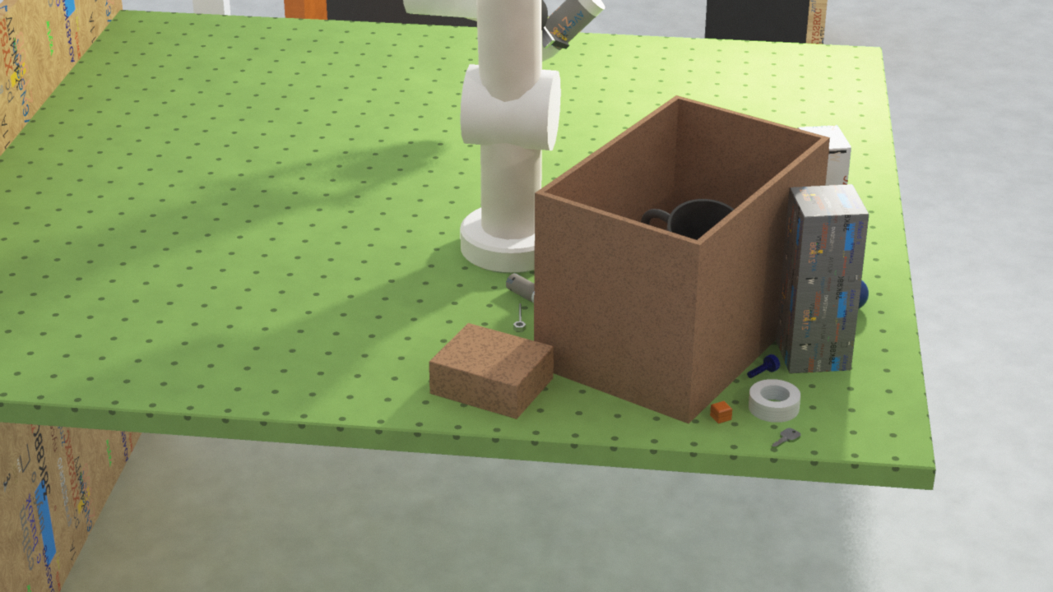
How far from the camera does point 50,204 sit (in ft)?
7.708

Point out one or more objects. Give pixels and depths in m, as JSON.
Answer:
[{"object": "bolt", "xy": [767, 365], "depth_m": 2.006}]

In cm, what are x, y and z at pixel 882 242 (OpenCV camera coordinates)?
(44.9, -6.7, 227.0)

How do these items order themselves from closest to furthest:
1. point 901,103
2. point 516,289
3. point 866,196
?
1. point 516,289
2. point 866,196
3. point 901,103

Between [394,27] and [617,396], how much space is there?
3.560 feet

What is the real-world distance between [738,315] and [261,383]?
1.740ft

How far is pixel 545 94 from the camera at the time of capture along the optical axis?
2.099m

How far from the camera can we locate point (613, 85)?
8.776ft

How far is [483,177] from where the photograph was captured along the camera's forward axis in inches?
85.98

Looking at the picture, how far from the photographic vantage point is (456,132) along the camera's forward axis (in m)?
2.537

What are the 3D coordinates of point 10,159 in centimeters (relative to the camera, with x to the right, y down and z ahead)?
(-70.5, -18.6, 245.8)

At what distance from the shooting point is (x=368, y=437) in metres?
1.929

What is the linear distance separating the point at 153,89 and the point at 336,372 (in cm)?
82.8

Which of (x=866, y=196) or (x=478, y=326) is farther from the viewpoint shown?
(x=866, y=196)

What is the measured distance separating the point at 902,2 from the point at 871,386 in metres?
3.141

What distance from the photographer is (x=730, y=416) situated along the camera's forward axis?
1931mm

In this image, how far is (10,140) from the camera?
8.200ft

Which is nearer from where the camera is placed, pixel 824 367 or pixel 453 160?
pixel 824 367
